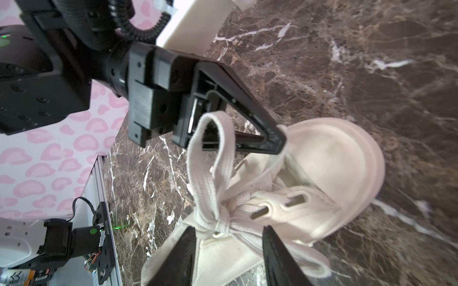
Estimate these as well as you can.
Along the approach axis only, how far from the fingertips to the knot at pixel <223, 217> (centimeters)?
2.6 centimeters
